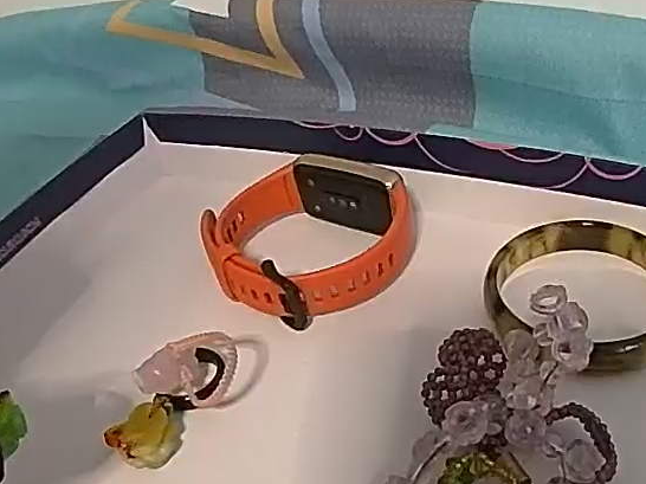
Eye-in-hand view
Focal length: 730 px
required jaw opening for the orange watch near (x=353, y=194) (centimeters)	7
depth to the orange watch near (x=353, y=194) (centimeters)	24
